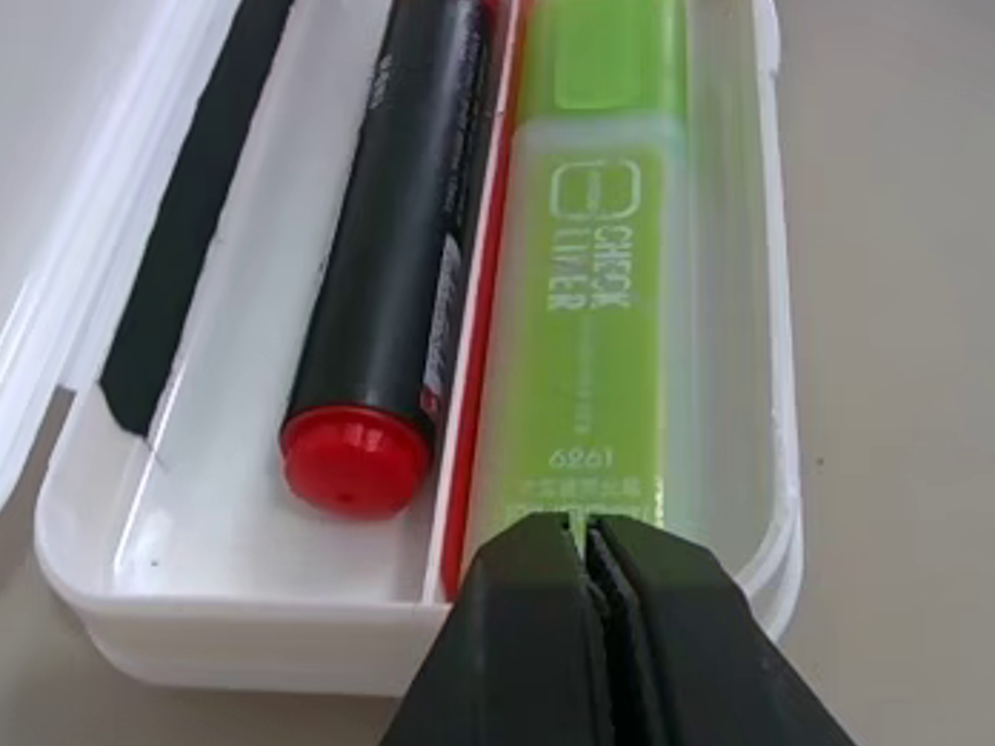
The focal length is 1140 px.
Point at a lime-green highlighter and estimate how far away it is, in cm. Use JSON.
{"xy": [590, 381], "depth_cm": 13.3}
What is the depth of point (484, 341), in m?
0.145
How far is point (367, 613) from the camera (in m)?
0.116
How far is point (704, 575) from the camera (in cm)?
8.2
